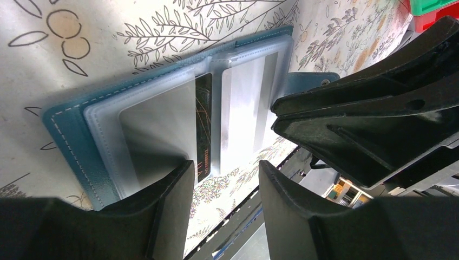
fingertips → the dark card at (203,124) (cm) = 2.9
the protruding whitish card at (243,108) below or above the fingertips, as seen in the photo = above
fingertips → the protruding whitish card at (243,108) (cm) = 3.6
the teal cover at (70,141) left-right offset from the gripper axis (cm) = left 6.0
